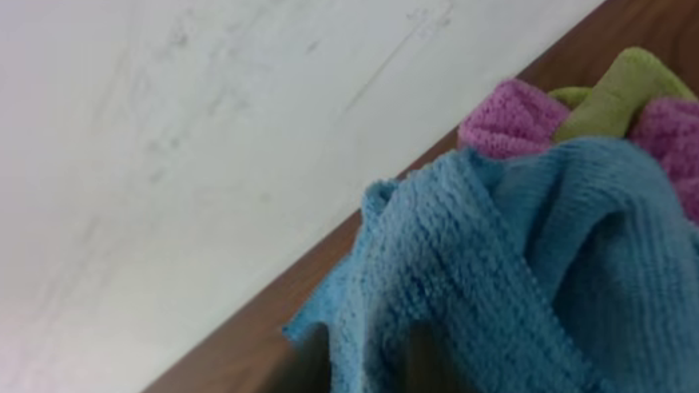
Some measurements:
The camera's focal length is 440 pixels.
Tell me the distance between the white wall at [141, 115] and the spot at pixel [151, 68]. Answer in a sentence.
It's about 3.8 cm.

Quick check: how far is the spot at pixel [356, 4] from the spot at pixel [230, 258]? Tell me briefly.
26.8 cm or so.

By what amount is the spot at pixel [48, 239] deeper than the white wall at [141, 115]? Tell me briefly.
Looks like 8.0 cm.

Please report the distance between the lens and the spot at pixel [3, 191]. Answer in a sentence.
It's about 31.7 cm away.

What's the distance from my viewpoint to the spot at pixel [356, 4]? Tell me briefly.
24.4 cm or so.

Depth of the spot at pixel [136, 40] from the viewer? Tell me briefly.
Roughly 24.7 cm.

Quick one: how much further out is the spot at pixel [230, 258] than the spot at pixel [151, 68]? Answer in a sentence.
It's 15.7 cm farther away.

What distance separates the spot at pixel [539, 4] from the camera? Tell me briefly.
Depth: 24.7 cm.

